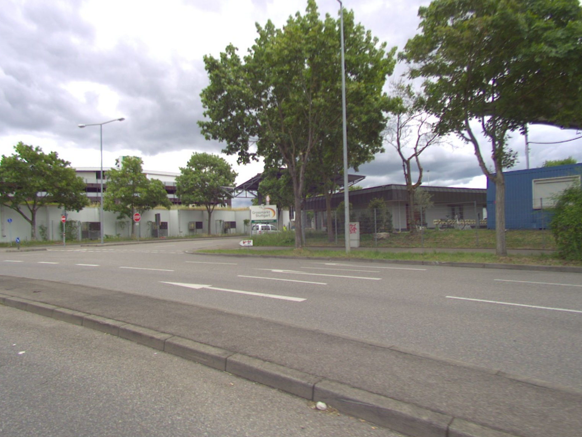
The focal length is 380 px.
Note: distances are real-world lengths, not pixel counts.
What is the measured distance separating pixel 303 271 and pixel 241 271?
2020 mm

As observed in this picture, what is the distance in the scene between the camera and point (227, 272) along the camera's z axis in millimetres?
12560

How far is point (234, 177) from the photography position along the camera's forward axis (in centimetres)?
5974

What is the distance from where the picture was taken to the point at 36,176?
38383 mm

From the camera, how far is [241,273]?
11.7 meters

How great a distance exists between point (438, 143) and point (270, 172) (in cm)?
1836

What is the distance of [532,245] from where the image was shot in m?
17.4

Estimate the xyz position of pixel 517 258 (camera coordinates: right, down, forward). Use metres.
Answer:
(7.67, 1.34, 13.55)

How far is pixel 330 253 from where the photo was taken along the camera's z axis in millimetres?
19215

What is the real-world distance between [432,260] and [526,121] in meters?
5.94

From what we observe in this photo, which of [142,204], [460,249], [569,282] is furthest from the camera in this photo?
[142,204]

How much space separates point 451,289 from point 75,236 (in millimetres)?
47807

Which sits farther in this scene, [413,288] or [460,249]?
[460,249]

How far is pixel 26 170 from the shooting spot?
120ft

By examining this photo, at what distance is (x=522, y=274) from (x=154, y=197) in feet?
148

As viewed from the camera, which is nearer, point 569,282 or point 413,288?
point 413,288

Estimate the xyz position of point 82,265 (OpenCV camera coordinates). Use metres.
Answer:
(-9.14, 2.01, 15.98)

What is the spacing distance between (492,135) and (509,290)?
885 centimetres

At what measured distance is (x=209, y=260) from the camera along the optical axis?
18753mm

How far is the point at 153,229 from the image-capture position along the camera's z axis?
54.6m

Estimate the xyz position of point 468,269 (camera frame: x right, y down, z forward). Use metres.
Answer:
(5.70, 1.59, 12.72)

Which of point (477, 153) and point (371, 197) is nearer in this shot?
point (477, 153)

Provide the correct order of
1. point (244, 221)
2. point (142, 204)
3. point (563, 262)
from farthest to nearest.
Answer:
point (244, 221), point (142, 204), point (563, 262)
